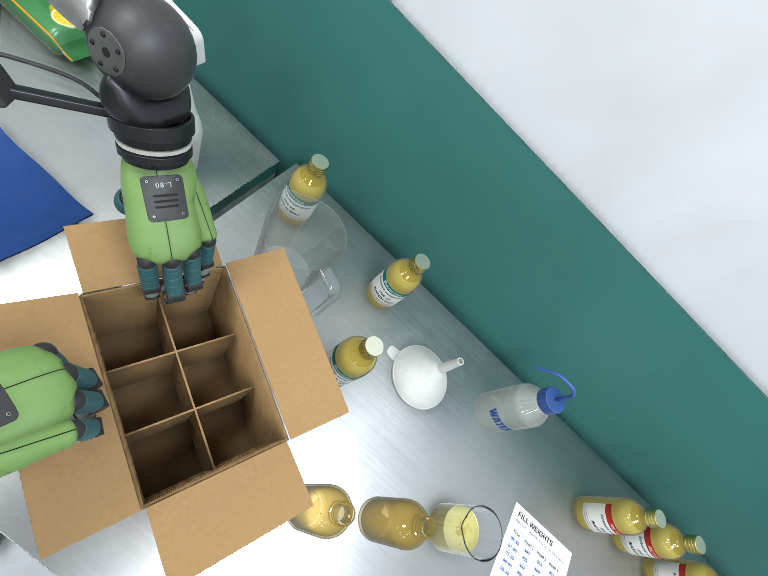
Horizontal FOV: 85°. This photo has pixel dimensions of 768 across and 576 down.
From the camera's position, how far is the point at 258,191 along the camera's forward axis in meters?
0.746

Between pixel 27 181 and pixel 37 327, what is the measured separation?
13.87 inches

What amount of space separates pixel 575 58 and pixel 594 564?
2.803ft

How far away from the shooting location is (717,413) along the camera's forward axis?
2.175ft

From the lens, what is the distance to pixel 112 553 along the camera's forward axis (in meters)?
0.478

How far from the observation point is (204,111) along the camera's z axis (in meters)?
0.791

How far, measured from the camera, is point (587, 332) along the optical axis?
0.698 m

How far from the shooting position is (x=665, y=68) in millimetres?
431

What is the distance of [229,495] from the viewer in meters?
0.409

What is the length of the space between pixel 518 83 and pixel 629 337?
423mm

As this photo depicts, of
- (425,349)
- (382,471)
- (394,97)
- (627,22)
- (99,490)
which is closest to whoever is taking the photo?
(99,490)

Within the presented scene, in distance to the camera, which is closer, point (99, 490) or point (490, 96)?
point (99, 490)

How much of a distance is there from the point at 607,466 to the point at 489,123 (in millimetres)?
765

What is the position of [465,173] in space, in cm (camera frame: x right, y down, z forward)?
(12.2, -17.2, 62.8)

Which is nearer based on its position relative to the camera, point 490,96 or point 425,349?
point 490,96

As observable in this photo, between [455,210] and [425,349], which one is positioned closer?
[455,210]

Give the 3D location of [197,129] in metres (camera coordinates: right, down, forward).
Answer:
(-0.285, -0.242, 0.640)

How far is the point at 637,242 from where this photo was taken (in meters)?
0.562

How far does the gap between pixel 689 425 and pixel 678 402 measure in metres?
0.058

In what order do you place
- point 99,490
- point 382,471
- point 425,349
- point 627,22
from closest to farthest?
point 99,490
point 627,22
point 382,471
point 425,349

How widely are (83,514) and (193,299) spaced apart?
0.269 m

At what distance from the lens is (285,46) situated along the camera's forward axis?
654 millimetres

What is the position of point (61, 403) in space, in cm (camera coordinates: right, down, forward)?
(-21.5, 7.7, 27.9)
